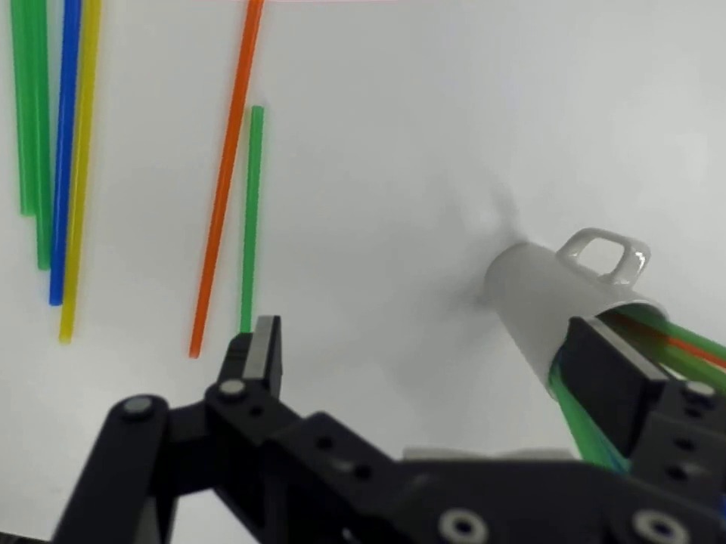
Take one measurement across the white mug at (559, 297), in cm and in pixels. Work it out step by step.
True size ≈ 10.3 cm
Opposite edges: (507, 330), (644, 244)
Apparent size = √((644 - 507)² + (330 - 244)²) = 162 px
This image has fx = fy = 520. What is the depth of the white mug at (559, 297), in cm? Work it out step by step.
Distance = focal length × true size / apparent size = 520 × 10.3 / 162 = 33.1 cm
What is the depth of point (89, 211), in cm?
32.2
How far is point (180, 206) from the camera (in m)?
0.334
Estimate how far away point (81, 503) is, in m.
0.082
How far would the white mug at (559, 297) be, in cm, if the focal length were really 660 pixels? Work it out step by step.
Distance = focal length × true size / apparent size = 660 × 10.3 / 162 = 42.0 cm
